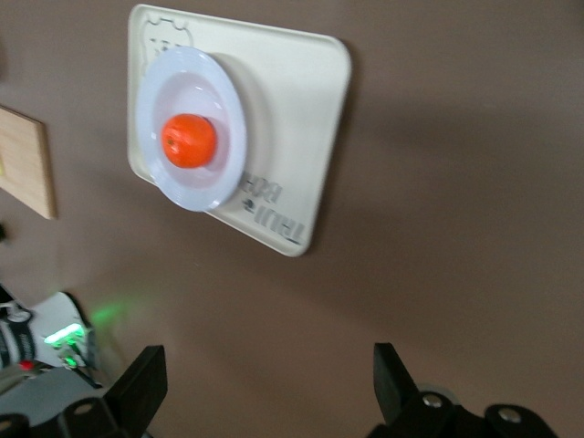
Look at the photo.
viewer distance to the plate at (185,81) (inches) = 20.1
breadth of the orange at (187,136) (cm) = 7.2
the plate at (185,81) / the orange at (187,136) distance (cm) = 10.4
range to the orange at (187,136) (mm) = 465
